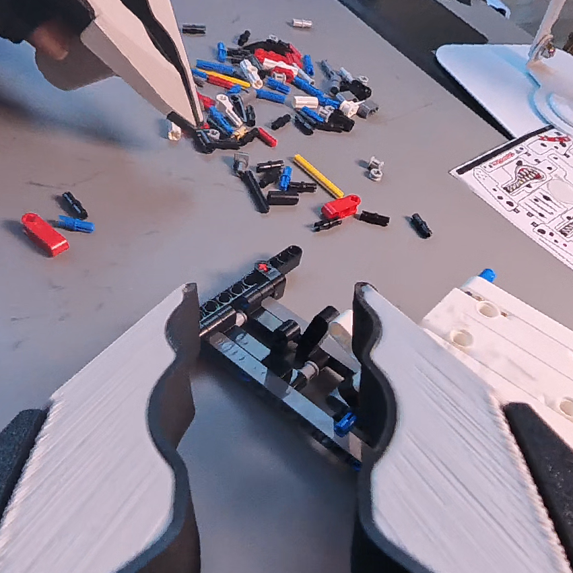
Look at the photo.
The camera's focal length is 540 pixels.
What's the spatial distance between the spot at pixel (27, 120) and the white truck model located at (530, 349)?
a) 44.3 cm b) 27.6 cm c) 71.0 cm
b

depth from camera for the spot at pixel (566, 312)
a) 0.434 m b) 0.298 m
b

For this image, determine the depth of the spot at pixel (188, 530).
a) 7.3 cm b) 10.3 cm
a

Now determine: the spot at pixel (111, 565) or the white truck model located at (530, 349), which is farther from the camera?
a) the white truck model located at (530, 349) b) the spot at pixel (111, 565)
a

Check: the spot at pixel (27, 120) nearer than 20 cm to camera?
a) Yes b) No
b

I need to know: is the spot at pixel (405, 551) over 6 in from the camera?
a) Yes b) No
b

